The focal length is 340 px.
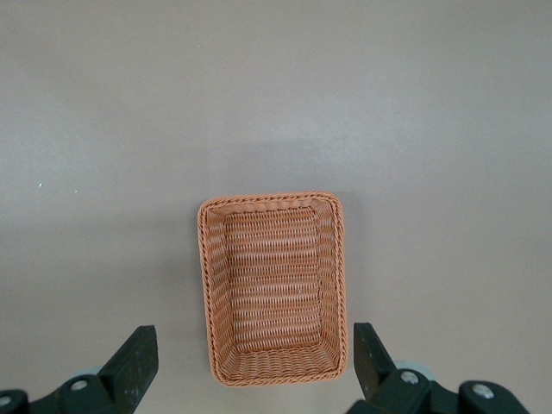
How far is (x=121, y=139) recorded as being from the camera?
60.9 centimetres

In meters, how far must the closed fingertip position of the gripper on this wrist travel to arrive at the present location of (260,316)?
0.491

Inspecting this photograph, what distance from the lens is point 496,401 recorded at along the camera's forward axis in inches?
3.58

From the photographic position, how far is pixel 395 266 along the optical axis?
0.636m

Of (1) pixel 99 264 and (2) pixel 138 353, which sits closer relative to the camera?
(2) pixel 138 353

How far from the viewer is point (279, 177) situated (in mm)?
617

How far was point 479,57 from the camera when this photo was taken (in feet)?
1.947

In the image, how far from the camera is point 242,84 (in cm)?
59.9

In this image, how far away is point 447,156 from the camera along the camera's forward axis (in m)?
0.613

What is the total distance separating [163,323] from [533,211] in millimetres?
738

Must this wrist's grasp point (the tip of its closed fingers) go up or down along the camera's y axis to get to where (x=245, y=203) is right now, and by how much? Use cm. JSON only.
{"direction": "up", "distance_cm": 6.7}

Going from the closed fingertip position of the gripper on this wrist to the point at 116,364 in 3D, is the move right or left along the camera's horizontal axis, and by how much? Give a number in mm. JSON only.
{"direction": "left", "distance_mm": 46}

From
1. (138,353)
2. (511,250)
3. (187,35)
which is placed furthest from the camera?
(511,250)

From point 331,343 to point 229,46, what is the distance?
56.7 centimetres

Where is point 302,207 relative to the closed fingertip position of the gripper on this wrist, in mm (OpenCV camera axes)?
(55, -61, 450)

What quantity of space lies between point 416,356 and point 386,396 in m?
0.654

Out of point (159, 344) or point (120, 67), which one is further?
point (159, 344)

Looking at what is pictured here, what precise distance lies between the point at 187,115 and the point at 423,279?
53.9 centimetres

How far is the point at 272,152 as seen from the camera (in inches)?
24.11

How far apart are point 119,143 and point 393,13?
1.790 feet

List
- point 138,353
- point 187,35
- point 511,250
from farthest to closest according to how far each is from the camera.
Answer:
point 511,250
point 187,35
point 138,353

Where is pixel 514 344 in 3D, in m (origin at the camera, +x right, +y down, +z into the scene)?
(0.467, 0.269, 0.653)

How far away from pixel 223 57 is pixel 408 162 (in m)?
0.386

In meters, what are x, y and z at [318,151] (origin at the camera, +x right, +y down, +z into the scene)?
(0.074, -0.104, 0.612)

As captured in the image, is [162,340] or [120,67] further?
[162,340]

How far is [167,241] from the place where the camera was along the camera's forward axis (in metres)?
0.629

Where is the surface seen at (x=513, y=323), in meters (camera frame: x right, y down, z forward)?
(0.462, 0.225, 0.648)
